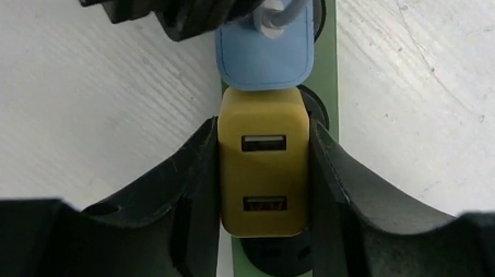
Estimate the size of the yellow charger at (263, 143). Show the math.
Physical size ≈ 4.3 cm
Endpoints: (263, 91), (263, 236)
Size in pixels = 236 - 91 = 145 px
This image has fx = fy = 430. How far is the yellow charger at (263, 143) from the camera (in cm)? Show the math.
Depth = focal length * physical size / size in pixels = 430 * 4.3 / 145 = 12.8 cm
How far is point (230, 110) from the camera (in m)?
0.123
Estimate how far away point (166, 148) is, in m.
0.196
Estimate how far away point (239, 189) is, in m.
0.124
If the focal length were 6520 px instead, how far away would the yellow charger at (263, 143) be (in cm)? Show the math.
Depth = focal length * physical size / size in pixels = 6520 * 4.3 / 145 = 193.4 cm
